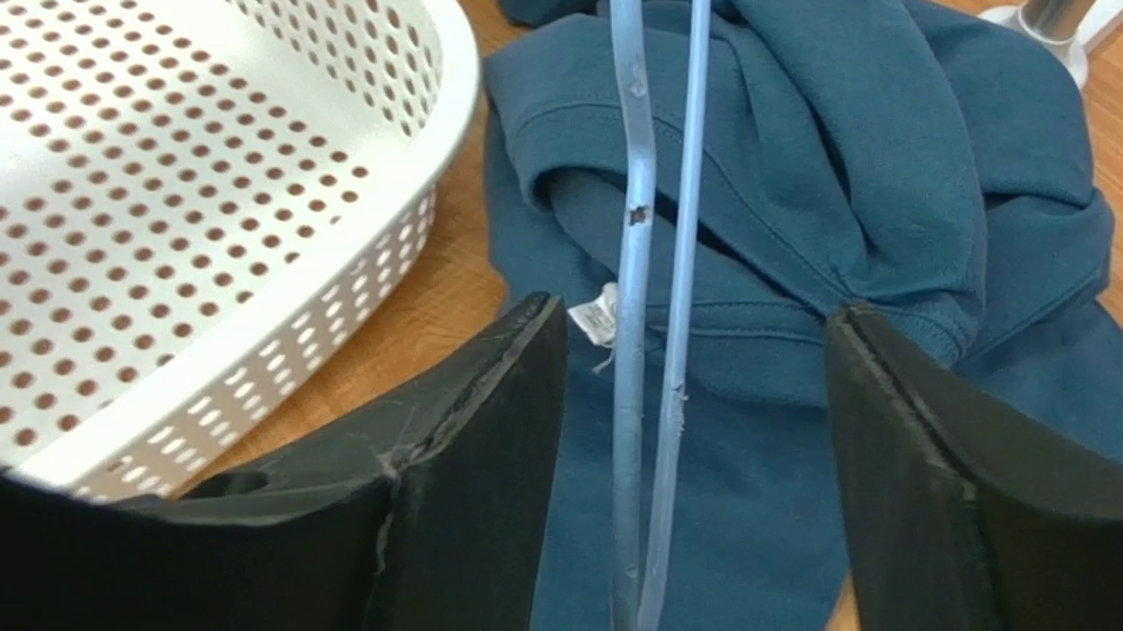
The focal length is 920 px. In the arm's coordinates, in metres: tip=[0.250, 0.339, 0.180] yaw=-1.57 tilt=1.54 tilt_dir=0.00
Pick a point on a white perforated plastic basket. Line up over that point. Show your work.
White perforated plastic basket: pixel (142, 68)
Where the gripper would land: (641, 600)
Error right in the image ≈ -0.216 m
Error up in the image ≈ 0.200 m
Image right, in the arm's axes = (cos(yaw), sin(yaw)) = (cos(-1.57), sin(-1.57)) = (0.001, -1.000)
Image up, in the arm's axes = (-sin(yaw), cos(yaw)) = (1.000, 0.001)
Move = error right × image right + error up × image up = -0.216 × (0.001, -1.000) + 0.200 × (1.000, 0.001) = (0.200, 0.216) m
Target = tip + move = (0.250, 0.339) + (0.200, 0.216) = (0.450, 0.555) m
Length of the move = √(0.200² + 0.216²) = 0.294 m
Lined up before moving (within 0.02 m)? 0.294 ≥ 0.02, so no
